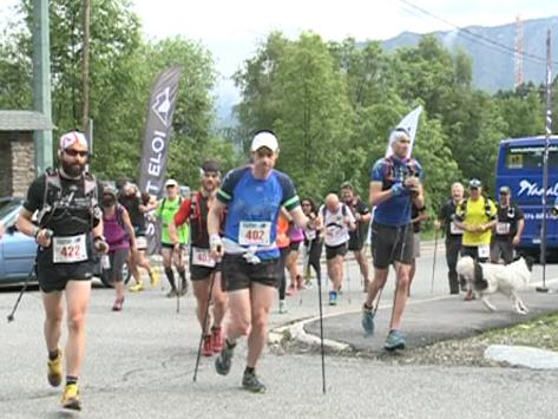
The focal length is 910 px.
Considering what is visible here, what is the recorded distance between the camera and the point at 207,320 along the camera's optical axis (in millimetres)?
8424

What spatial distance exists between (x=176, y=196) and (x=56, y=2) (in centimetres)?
1805

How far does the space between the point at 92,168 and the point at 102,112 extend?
10.2 feet

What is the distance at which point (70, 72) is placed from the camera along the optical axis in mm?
32282

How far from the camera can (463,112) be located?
6858cm

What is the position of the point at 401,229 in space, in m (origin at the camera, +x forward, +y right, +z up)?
(8.79, 1.19, -0.19)

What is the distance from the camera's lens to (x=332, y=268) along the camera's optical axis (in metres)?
14.4

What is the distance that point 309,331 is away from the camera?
10.1 metres

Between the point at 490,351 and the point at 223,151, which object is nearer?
the point at 490,351

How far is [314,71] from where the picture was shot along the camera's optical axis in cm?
4530

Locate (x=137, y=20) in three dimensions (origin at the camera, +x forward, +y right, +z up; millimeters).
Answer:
(32755, -4984, 6667)

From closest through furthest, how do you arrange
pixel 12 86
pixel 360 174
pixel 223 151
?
pixel 12 86 → pixel 360 174 → pixel 223 151

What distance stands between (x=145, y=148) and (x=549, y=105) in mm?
10098

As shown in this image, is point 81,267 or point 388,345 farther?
point 388,345

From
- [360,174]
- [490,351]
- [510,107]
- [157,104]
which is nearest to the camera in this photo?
[490,351]

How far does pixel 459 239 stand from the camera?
15.3 meters

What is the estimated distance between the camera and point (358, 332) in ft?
32.6

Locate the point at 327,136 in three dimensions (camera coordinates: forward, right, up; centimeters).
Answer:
(4565, 242, 365)

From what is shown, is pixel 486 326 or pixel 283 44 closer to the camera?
pixel 486 326

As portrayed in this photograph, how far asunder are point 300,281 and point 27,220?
10.1 metres

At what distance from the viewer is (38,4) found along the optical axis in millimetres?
18920

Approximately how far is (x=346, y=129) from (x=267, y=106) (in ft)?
46.4

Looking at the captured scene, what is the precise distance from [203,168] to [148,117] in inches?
533
